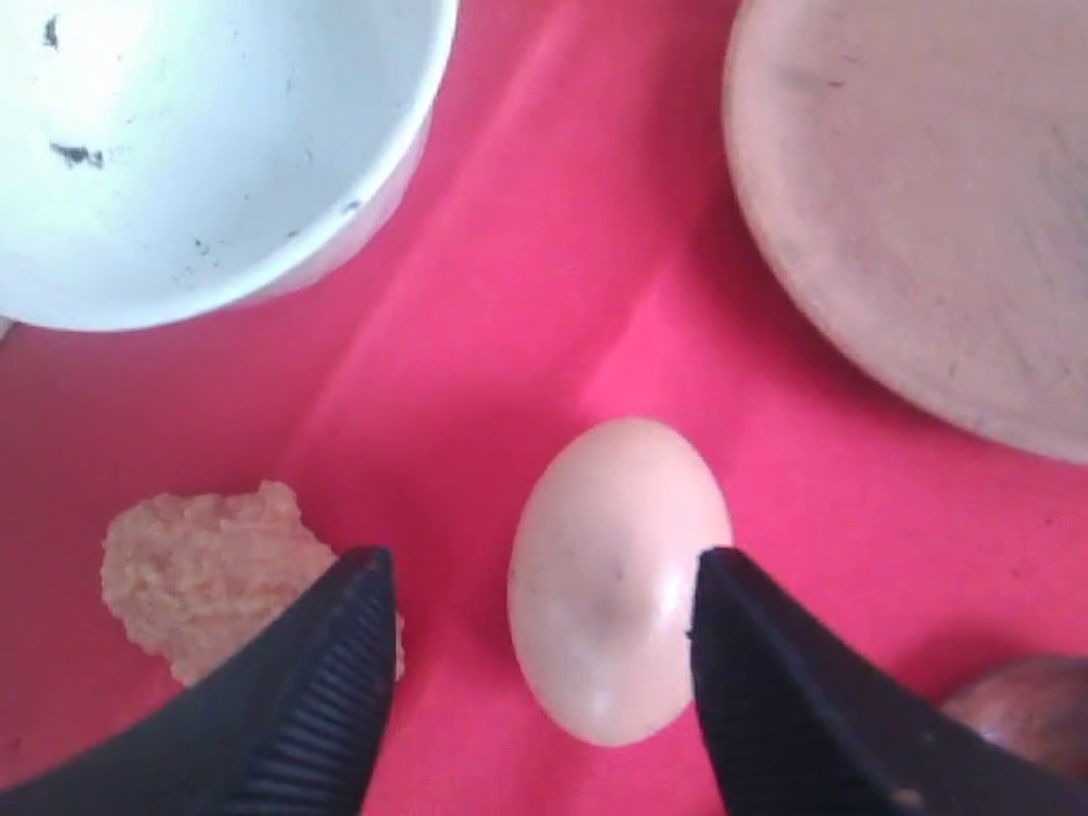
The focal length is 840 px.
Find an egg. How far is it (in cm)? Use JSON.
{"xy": [617, 578], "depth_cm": 14.4}
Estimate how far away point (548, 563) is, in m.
0.149
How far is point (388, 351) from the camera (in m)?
0.197
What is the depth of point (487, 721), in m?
0.174
